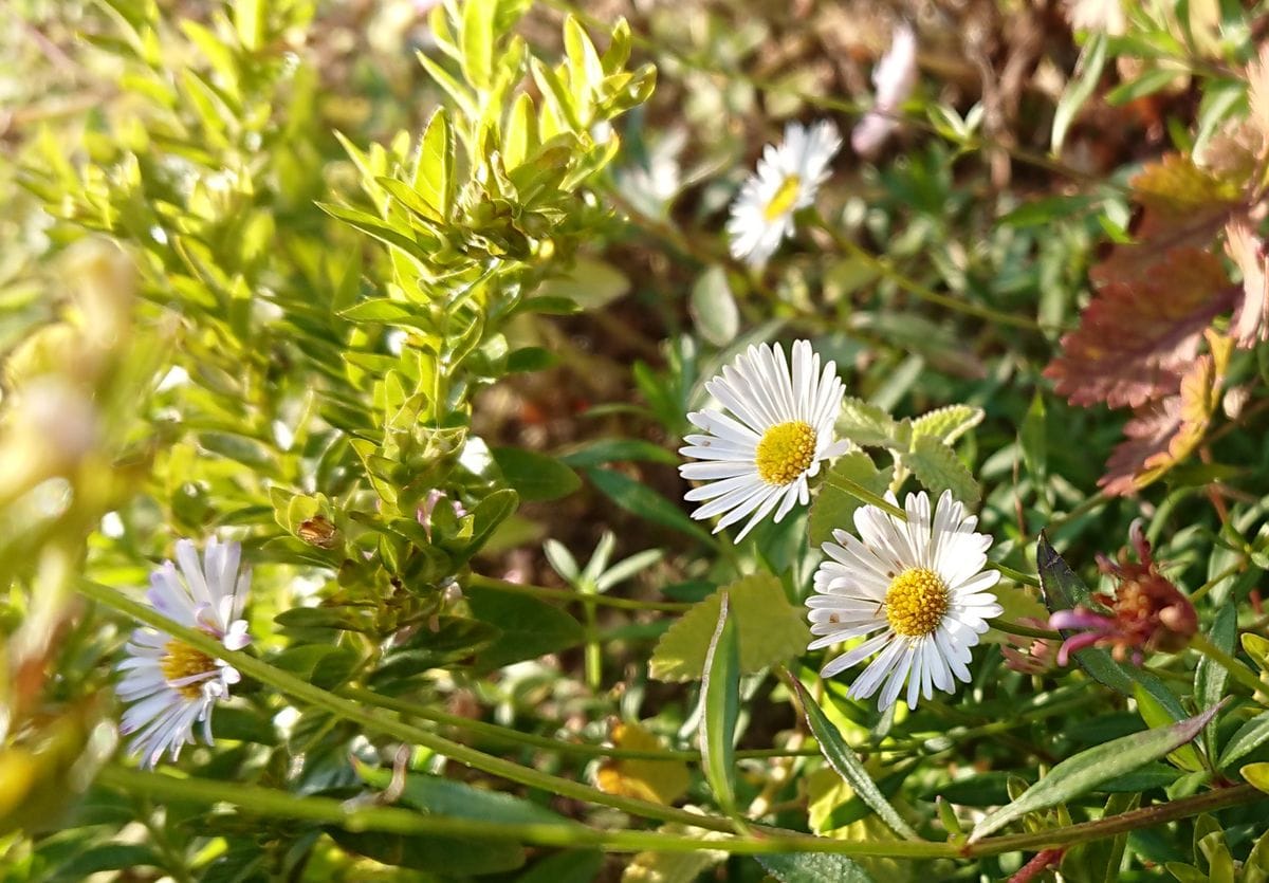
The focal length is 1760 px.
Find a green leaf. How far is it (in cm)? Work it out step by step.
Pixel: (1093, 769)
Opposite edges: (970, 835), (1218, 709)
Span in the image = sqrt((1218 - 970)**2 + (835 - 709)**2) = 278 px
Real span ~ 2.9 cm
Depth = focal length * real span / span in the image = 1760 * 2.9 / 278 = 18.4 cm
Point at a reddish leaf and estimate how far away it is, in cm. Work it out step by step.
Pixel: (1142, 331)
Opposite edges: (1066, 396), (1219, 264)
Span in the image = sqrt((1219 - 1066)**2 + (396 - 264)**2) = 202 px
Real span ~ 2.8 cm
Depth = focal length * real span / span in the image = 1760 * 2.8 / 202 = 24.4 cm
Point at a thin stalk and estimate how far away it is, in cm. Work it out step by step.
Pixel: (385, 722)
Opposite edges: (80, 590), (730, 829)
Span in the image = sqrt((730 - 80)**2 + (829 - 590)**2) = 693 px
Real span ~ 7.2 cm
Depth = focal length * real span / span in the image = 1760 * 7.2 / 693 = 18.3 cm
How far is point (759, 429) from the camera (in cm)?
22.3
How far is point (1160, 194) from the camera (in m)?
0.247
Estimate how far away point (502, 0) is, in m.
0.235
